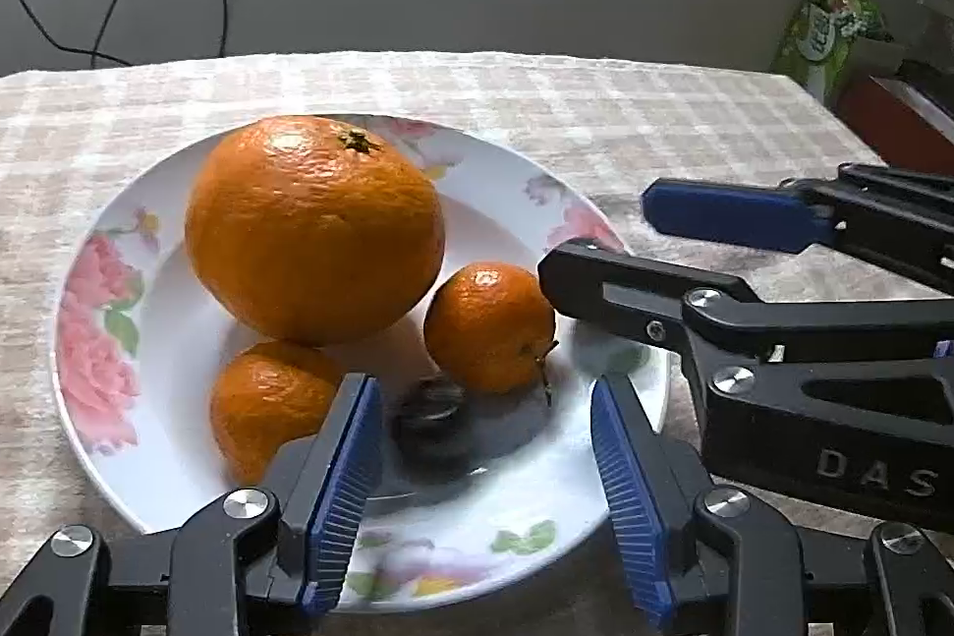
<question>If you cut the photo vertically between the small orange fruit @ x=489, y=331 and the big orange @ x=314, y=233, would the big orange @ x=314, y=233 be on the right-hand piece?</question>
<answer>No.</answer>
<question>Suppose you tipped the photo onto its side so its top edge faced right. Which of the big orange @ x=314, y=233 or the small orange fruit @ x=489, y=331 would sit nearer the right edge?</question>
<answer>The big orange.</answer>
<question>A scanner reads this picture one horizontal line at a time, beginning with the top line. Which of the small orange fruit @ x=489, y=331 or the big orange @ x=314, y=233 does it reach first?</question>
<answer>The big orange.</answer>
<question>Of the two ends of the x-interval covering the small orange fruit @ x=489, y=331 and the big orange @ x=314, y=233, which, right or left, is set by the small orange fruit @ x=489, y=331?</question>
<answer>Right.</answer>
